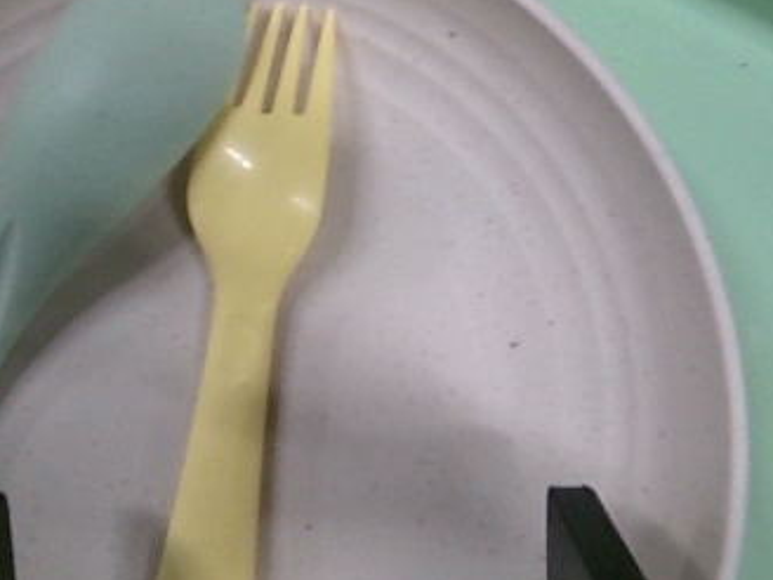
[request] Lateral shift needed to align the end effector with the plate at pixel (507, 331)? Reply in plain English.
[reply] It comes to 4.3 cm right.
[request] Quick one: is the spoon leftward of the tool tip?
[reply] yes
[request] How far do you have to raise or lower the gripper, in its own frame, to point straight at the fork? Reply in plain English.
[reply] It's 5.7 cm up.
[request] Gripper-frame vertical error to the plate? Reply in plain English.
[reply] Looks like 2.9 cm up.
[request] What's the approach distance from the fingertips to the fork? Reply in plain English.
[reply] 1.4 cm along the approach axis.
